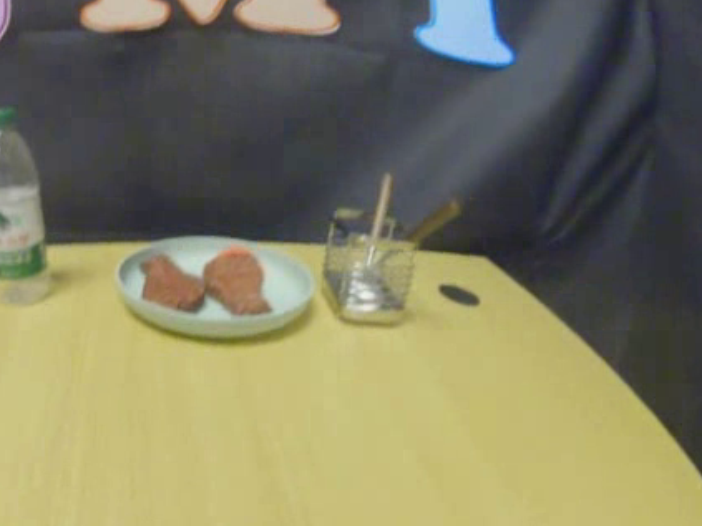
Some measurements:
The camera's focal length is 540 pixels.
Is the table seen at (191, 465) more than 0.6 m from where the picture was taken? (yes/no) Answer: no
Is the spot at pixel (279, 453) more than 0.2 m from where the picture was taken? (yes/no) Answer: yes
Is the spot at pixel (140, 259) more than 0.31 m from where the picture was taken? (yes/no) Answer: yes
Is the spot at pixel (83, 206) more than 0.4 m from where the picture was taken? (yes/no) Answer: yes
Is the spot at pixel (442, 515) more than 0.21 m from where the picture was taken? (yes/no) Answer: yes
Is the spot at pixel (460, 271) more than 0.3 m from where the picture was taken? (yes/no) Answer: yes
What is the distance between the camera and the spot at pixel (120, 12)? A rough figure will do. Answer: 0.68 m
